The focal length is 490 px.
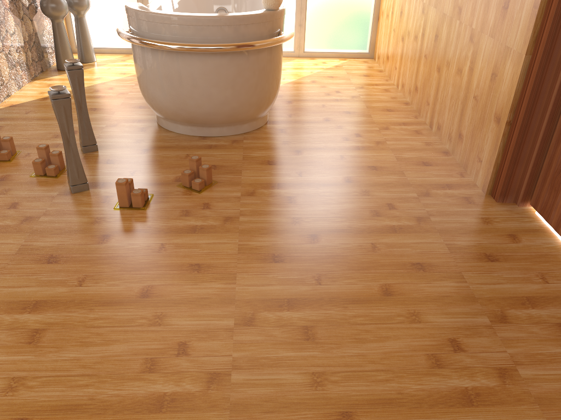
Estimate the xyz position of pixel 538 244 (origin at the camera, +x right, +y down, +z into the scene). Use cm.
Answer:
(105, 14, 198)

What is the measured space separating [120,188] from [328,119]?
1.53 metres

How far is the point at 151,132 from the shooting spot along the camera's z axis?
9.41 feet

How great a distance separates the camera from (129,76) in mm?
3802

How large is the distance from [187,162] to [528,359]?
1.77 metres

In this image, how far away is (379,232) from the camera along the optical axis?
2.02 meters

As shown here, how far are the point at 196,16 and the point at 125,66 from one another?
1931 mm

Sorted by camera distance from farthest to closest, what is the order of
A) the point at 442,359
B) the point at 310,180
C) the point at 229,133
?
the point at 229,133, the point at 310,180, the point at 442,359

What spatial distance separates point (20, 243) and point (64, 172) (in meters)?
0.60

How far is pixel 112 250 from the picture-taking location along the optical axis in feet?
6.11

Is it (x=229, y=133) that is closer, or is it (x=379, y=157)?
(x=379, y=157)

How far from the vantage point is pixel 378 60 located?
4.35 metres

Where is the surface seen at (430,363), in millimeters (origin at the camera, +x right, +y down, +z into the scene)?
(443, 453, 1431)

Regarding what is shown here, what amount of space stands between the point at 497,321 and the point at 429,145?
4.74 feet

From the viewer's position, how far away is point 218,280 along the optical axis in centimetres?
173

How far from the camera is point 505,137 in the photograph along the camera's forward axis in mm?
2171

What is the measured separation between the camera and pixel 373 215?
214cm

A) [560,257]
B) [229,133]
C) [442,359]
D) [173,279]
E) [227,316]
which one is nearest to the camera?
[442,359]

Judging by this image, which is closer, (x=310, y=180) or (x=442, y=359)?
(x=442, y=359)

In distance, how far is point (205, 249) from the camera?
1885 millimetres

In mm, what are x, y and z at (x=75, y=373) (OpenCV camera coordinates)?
(-575, 459, 1364)

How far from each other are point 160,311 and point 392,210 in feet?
3.69

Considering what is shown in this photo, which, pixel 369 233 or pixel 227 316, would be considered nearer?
pixel 227 316
